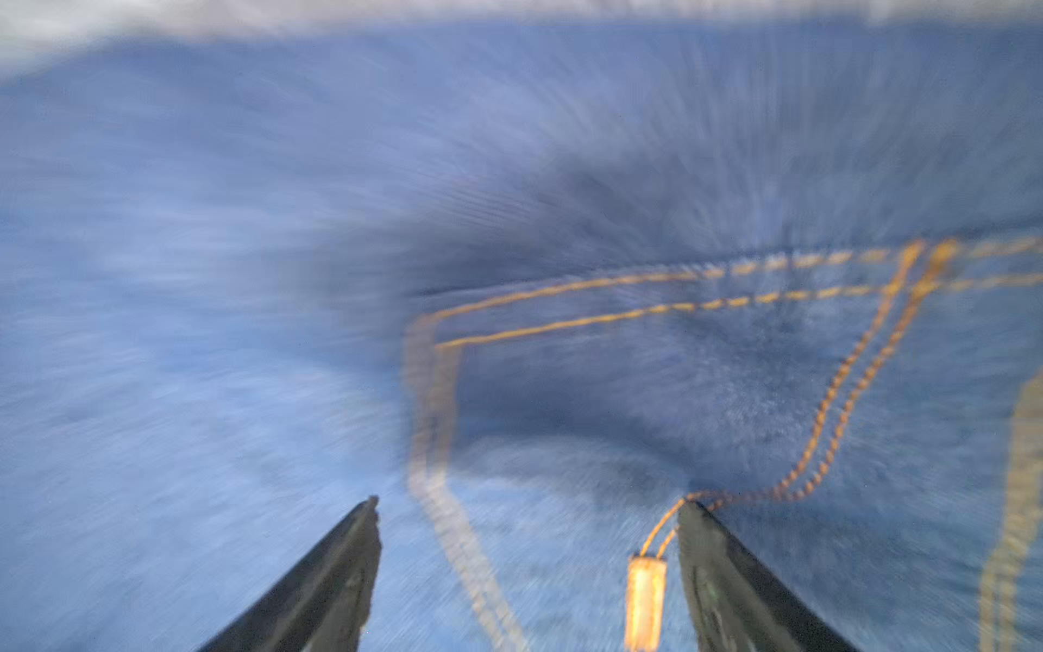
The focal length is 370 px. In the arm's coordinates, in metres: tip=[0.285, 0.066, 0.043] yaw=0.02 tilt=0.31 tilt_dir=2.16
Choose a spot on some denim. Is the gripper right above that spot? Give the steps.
Denim: pixel (255, 200)
Going straight down, the gripper lands at: (535, 456)
Offset right in the picture ≈ -0.091 m
Offset up in the picture ≈ 0.079 m
Picture right, in the arm's axes = (cos(yaw), sin(yaw)) = (cos(0.02), sin(0.02)) = (1.000, 0.020)
Picture up, in the arm's axes = (-sin(yaw), cos(yaw)) = (-0.020, 1.000)
Move = offset right × picture right + offset up × picture up = -0.091 × (1.000, 0.020) + 0.079 × (-0.020, 1.000) = (-0.093, 0.077) m
Goal = tip + move = (0.285, 0.066) + (-0.093, 0.077) = (0.192, 0.143) m
Length of the move = √((-0.093)² + 0.077²) = 0.121 m
Lined up (within 0.02 m)? 0.121 ≥ 0.02, so no
